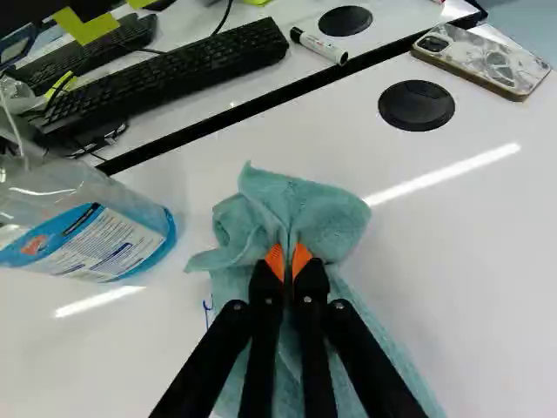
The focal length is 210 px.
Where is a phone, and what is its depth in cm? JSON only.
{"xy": [509, 71], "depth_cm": 24.7}
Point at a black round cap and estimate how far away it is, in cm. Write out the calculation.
Position in the image: (412, 104)
Edges: (379, 105), (454, 105)
Size in pixels = 454 - 379 = 75 px
True size ~ 9.0 cm
Distance = focal length * true size / size in pixels = 210 * 9.0 / 75 = 25.2 cm
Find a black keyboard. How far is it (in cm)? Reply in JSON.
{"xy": [134, 34], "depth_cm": 43.7}
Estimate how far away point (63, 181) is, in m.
0.15
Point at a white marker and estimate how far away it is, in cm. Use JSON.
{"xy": [312, 43], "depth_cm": 32.3}
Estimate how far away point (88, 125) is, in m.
0.34
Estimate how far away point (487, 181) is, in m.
0.21
